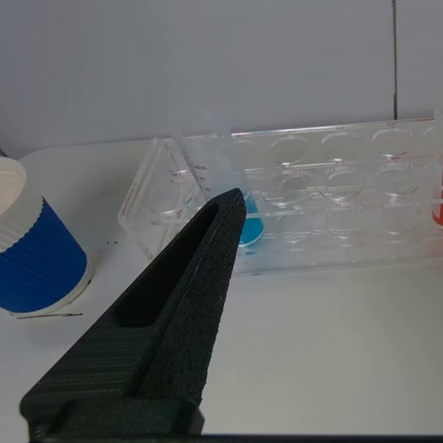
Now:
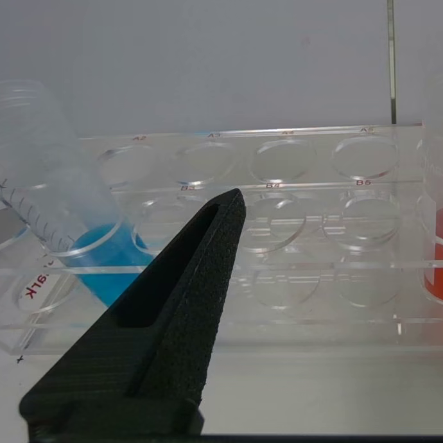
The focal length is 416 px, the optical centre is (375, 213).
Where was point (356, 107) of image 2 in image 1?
[369, 100]
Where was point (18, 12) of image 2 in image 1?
[124, 43]
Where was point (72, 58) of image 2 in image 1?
[159, 73]
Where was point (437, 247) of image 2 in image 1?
[442, 192]
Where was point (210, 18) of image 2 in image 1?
[265, 42]
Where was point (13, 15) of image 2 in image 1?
[120, 45]
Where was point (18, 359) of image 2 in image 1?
hidden
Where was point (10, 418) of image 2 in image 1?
hidden
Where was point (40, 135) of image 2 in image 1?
[222, 138]
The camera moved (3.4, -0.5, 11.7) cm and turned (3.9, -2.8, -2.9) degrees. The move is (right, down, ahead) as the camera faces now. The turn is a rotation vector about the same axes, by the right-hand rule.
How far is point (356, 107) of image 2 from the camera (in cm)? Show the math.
In image 1: (369, 100)
Lens distortion: small
Without the rotation = (369, 100) rotated by (-3.9, 2.8, 2.9) degrees = (394, 130)
Parallax in x = 394 - 356 = 38 px
Pixels from centre = 394 - 375 = 19 px
Depth = (focal length * move right - pixels from centre * move ahead) / parallax = (416 * 3.4 - 19 * 11.7) / 38 = (1414.4 - 222.3) / 38 = 1192.1 / 38 = 31.4 cm
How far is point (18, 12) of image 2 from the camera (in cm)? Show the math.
In image 1: (124, 43)
Lens distortion: small
Without the rotation = (124, 43) rotated by (-3.9, 2.8, 2.9) degrees = (164, 68)
Parallax in x = 164 - 18 = 146 px
Pixels from centre = 164 - 375 = -211 px
Depth = (focal length * move right - pixels from centre * move ahead) / parallax = (416 * 3.4 - (-211) * 11.7) / 146 = (1414.4 - (-2468.7)) / 146 = 3883.1 / 146 = 26.6 cm
